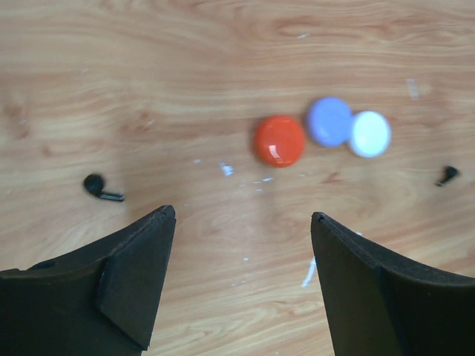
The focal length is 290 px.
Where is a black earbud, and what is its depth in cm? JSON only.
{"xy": [94, 183], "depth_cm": 22.6}
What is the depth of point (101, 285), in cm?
7.7
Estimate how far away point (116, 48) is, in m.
0.236
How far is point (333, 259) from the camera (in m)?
0.111
